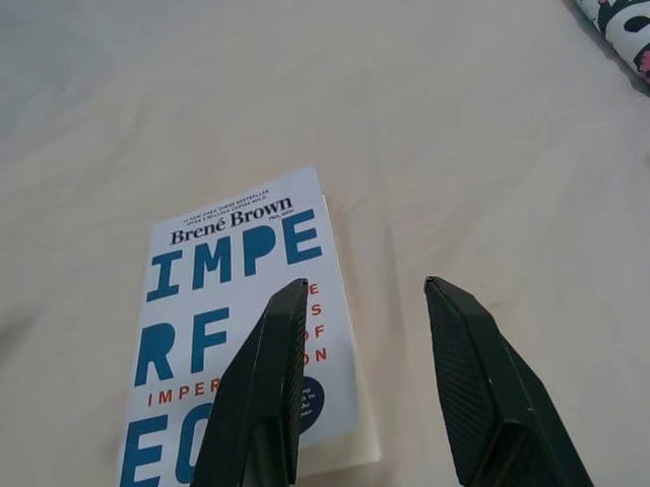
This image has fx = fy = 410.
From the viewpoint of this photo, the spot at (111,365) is 0.260m away.
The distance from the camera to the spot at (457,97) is 0.393m.
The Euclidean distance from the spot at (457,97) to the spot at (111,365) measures 0.364m.
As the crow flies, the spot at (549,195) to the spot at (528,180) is 0.020m.
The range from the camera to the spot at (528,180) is 0.326m.
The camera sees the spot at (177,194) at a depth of 0.346m.
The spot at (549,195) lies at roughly 0.315m from the camera.
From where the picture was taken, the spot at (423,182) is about 0.331m away.
